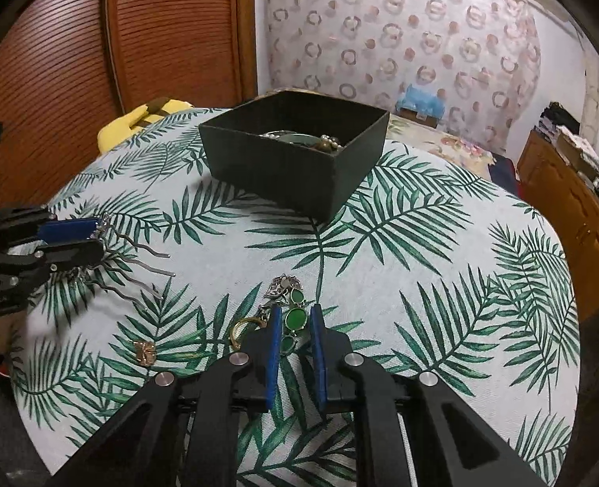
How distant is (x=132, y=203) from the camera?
20.1cm

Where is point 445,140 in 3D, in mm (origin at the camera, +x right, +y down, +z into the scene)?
(741, -527, 986)

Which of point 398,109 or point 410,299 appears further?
point 398,109

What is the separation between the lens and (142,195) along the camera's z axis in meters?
0.207

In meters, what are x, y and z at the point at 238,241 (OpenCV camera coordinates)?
(-0.042, -0.001, 0.165)

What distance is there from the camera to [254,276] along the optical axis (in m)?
0.147

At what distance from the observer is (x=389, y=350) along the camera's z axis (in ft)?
0.377

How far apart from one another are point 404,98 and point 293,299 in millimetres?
2040

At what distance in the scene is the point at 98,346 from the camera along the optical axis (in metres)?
0.107

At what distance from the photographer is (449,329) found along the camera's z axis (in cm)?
12.0

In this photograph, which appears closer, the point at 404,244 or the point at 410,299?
the point at 410,299

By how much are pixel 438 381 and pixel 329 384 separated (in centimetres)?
3.7

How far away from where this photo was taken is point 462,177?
0.731 ft

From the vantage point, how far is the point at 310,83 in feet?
5.987

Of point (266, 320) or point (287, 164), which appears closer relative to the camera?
point (266, 320)

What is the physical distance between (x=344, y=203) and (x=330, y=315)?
0.097 meters

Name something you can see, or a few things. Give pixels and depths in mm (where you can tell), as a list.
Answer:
- leaf-print cloth (435, 302): 132 mm
- gold ring (245, 326)
- small gold ornament (145, 351): 106 mm

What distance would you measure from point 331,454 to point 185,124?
0.441 meters
